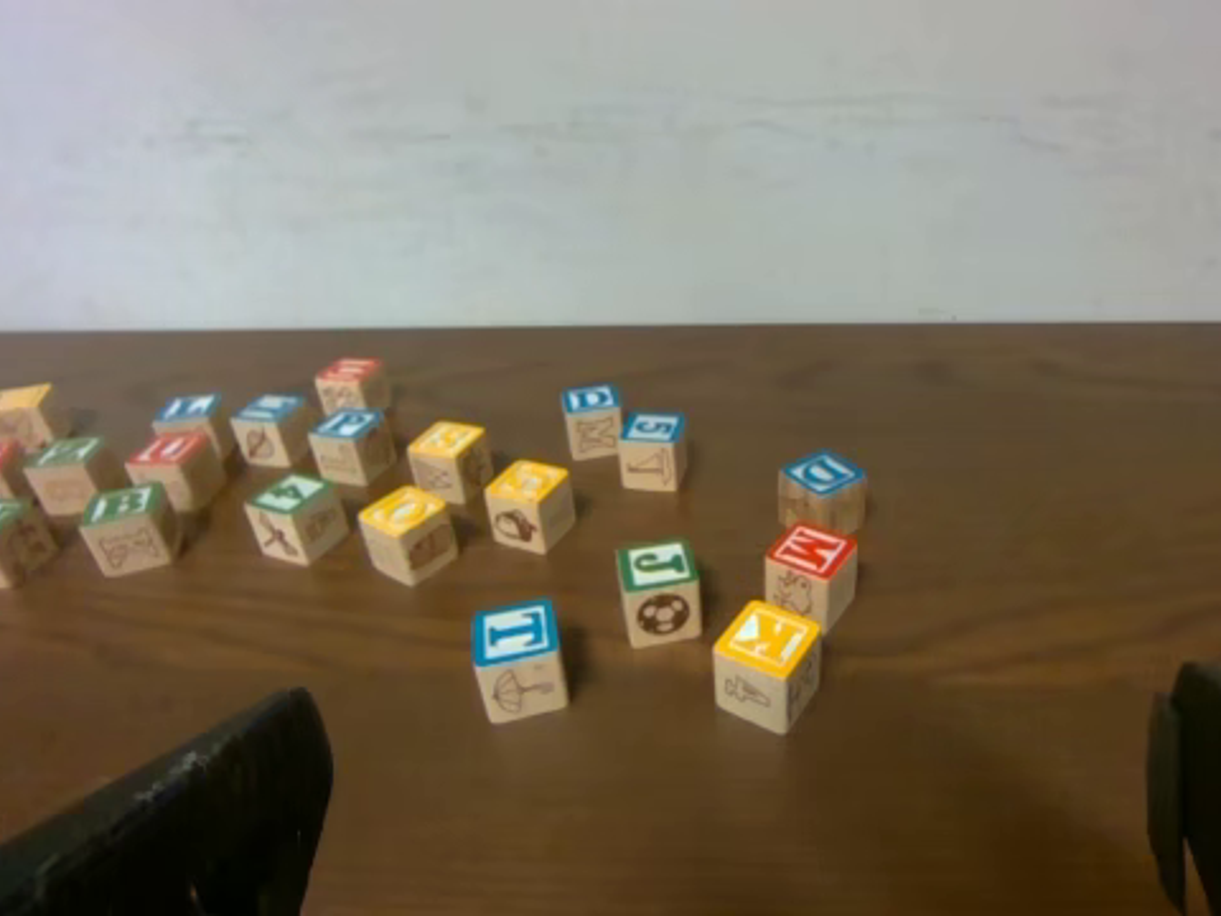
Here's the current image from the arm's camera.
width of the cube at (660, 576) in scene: 0.029 meters
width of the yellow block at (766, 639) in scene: 0.031 meters
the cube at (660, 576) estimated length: 0.042 meters
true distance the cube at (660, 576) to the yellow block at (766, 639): 0.055 meters
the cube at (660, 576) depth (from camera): 0.330 meters
